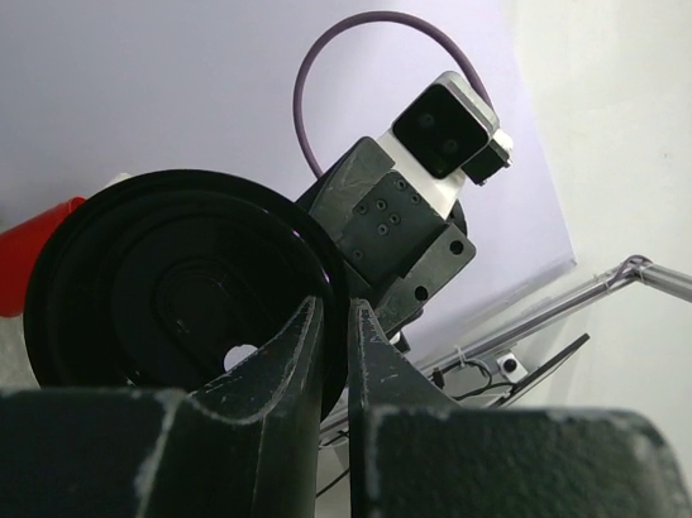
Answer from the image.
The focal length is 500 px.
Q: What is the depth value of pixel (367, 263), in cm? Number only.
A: 24.6
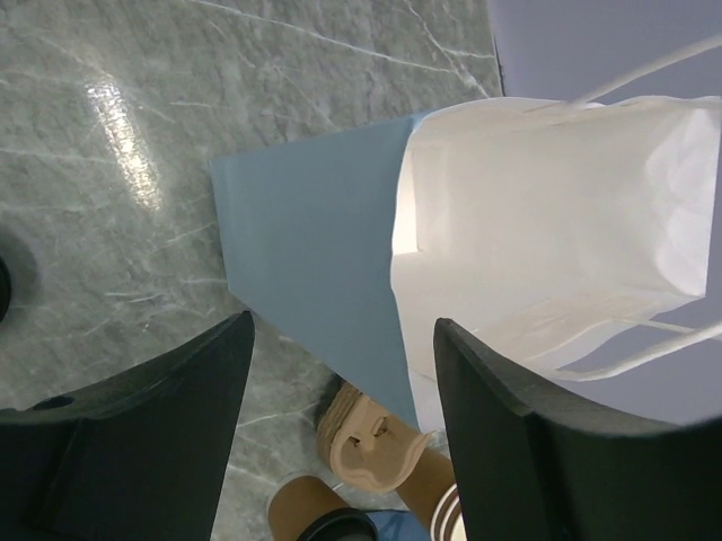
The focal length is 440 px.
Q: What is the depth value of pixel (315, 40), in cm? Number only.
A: 38.6
